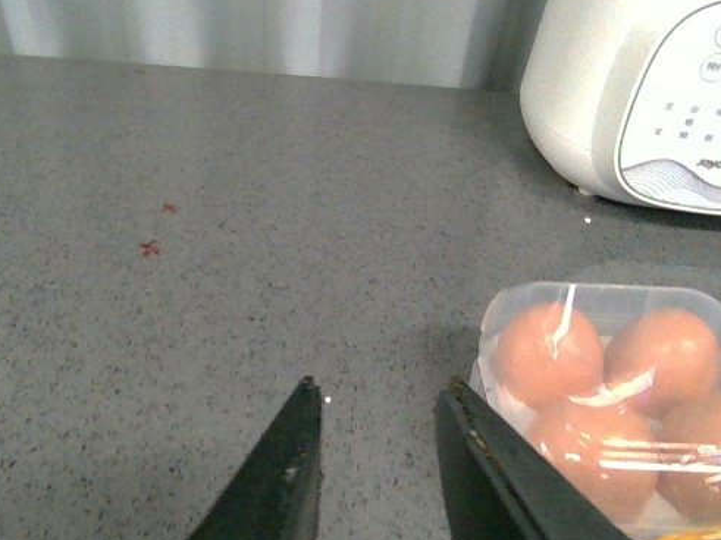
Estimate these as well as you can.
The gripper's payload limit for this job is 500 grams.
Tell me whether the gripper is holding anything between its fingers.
No, it's empty
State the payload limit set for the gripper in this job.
The gripper's payload limit is 500 grams.
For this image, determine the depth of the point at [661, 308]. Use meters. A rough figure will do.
0.24 m.
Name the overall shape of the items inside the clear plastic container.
Rounded, egg-shaped
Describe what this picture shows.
A dark gripper reaches over a speckled grey surface with a clear plastic container of brown eggs at the lower right and part of a white appliance behind it.
